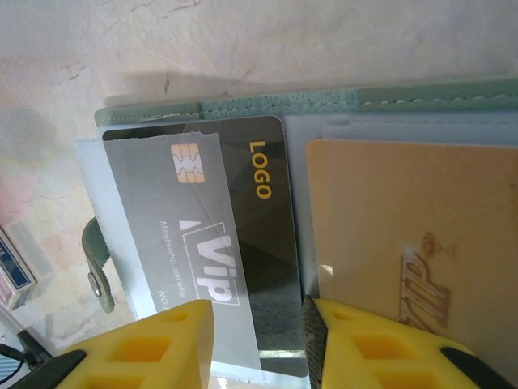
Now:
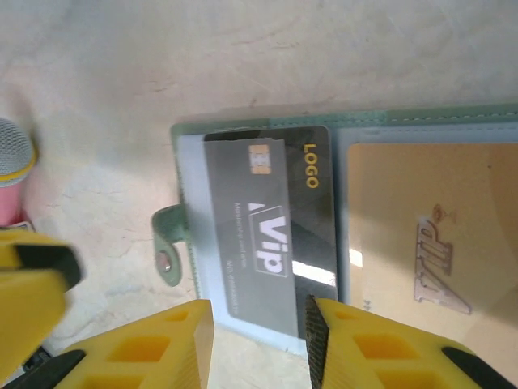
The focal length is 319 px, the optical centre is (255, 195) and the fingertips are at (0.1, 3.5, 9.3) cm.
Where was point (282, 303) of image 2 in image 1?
[238, 334]
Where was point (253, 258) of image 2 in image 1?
[193, 286]
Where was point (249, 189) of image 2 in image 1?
[177, 202]
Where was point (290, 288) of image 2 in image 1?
[245, 317]
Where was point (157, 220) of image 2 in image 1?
[86, 235]
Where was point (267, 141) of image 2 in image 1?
[196, 138]
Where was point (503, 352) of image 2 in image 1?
out of view
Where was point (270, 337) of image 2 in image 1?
[228, 370]
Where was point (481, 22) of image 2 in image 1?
out of view
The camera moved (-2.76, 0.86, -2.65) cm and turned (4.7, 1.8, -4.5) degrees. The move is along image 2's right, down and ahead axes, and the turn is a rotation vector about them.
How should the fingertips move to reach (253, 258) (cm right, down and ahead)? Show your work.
Same point in image 1: (193, 286)
Lens distortion: small
With the camera's turn undone = (193, 286) rotated by (-4.7, -1.8, 4.5) degrees = (172, 310)
Parallax in x = 172 - 253 = -81 px
Pixels from centre = 172 - 255 = -83 px
Depth = (focal length * move right - pixels from centre * move ahead) / parallax = (319 * (-2.76) - (-83) * (-2.65)) / (-81) = (-880.44 - 219.95) / (-81) = -1100.39 / (-81) = 13.6 cm
Right of the camera = (x - centre x) * depth / focal length = (253 - 255) * 13.6 / 319 = -0.1 cm
Down from the camera = (y - centre y) * depth / focal length = (258 - 195) * 13.6 / 319 = 2.7 cm
Offset = (right, down, depth) - fingertips = (-0.1, 2.7, 13.6) - (0.1, 3.5, 9.3) = (-0.2, -0.8, 4.3) cm
Between the fingers? no
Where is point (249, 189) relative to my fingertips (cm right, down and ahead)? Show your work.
Same point in image 1: (177, 202)
Lens distortion: small
With the camera's turn undone = (177, 202) rotated by (-4.7, -1.8, 4.5) degrees = (165, 222)
Parallax in x = 165 - 249 = -84 px
Pixels from centre = 165 - 255 = -90 px
Depth = (focal length * move right - pixels from centre * move ahead) / parallax = (319 * (-2.76) - (-90) * (-2.65)) / (-84) = (-880.44 - 238.5) / (-84) = -1118.94 / (-84) = 13.3 cm
Right of the camera = (x - centre x) * depth / focal length = (249 - 255) * 13.3 / 319 = -0.3 cm
Down from the camera = (y - centre y) * depth / focal length = (189 - 195) * 13.3 / 319 = -0.3 cm
Offset = (right, down, depth) - fingertips = (-0.3, -0.3, 13.3) - (0.1, 3.5, 9.3) = (-0.4, -3.8, 4.0) cm
Between the fingers? no
